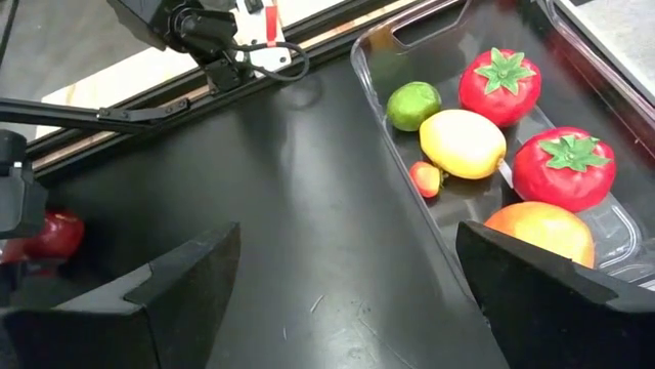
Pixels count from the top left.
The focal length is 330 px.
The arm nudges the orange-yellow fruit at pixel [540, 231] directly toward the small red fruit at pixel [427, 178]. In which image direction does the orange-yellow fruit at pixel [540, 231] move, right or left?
left
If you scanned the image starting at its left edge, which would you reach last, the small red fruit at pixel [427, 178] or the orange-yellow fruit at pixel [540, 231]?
the orange-yellow fruit
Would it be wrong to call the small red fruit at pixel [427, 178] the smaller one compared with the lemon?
no
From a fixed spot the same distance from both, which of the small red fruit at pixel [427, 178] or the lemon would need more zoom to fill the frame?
the small red fruit
